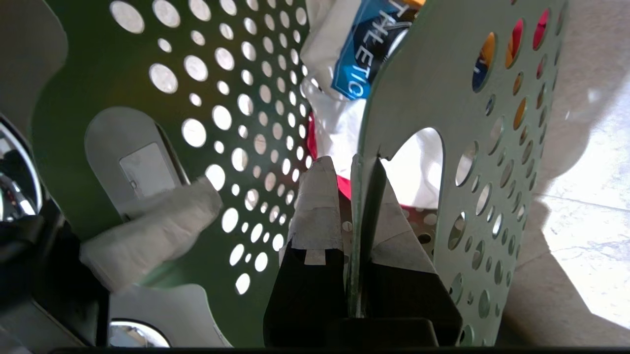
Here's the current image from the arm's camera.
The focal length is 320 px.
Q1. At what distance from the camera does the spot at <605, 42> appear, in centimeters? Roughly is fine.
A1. 29 cm

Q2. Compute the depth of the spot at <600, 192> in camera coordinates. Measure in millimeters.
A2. 357 mm

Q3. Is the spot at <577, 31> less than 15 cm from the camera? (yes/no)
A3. no

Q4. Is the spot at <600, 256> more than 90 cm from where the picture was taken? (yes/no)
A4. no

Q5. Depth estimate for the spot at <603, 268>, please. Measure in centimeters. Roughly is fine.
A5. 40 cm

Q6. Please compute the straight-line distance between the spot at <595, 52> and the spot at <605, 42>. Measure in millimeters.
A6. 10 mm

